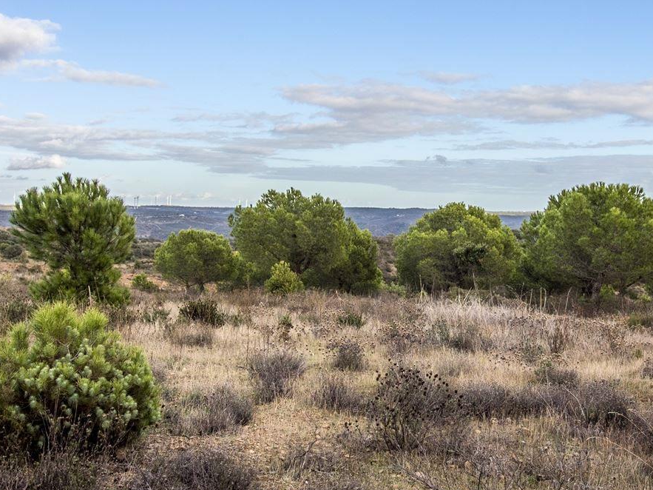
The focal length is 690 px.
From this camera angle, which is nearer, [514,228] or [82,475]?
[82,475]

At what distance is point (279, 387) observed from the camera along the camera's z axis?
26.8 feet

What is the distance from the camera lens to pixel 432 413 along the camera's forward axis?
6214 mm

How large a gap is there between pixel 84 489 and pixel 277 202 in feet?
100

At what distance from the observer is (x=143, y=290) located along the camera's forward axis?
27245 mm

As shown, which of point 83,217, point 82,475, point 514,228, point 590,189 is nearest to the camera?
point 82,475

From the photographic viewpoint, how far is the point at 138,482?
15.9 feet

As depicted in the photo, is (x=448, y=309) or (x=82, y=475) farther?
(x=448, y=309)

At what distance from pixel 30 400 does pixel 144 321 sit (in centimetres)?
821

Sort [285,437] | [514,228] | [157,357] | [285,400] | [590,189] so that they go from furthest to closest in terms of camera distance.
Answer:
[514,228] > [590,189] > [157,357] > [285,400] > [285,437]

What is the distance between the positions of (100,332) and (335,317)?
940cm

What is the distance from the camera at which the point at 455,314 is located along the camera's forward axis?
45.6 ft

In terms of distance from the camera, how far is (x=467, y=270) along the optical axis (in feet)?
101

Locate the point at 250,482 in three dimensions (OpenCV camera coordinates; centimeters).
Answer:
(-51, 165, 483)

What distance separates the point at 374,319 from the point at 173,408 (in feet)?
29.2

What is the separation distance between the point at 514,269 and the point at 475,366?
2122cm

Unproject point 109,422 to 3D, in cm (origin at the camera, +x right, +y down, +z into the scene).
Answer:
(-162, 135, 542)

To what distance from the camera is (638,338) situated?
45.0 ft

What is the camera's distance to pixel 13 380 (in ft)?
17.4

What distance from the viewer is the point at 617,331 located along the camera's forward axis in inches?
538

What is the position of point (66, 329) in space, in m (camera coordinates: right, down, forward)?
(-2.03, 0.68, 5.74)

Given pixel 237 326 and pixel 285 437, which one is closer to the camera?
pixel 285 437

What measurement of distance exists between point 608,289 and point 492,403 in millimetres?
21682
